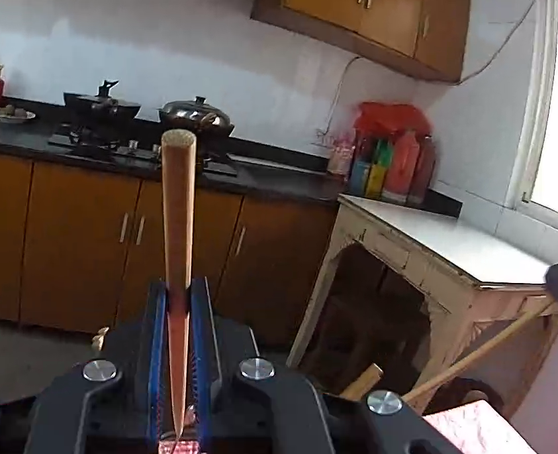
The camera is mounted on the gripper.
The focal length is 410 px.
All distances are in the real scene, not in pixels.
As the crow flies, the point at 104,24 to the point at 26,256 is 1.08 meters.
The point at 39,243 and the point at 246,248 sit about 0.76 meters from each other.
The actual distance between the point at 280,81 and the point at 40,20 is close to 1.19 meters.
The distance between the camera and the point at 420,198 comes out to 2.10 meters.
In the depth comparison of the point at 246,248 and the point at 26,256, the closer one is the point at 26,256.
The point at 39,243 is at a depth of 1.23 meters.
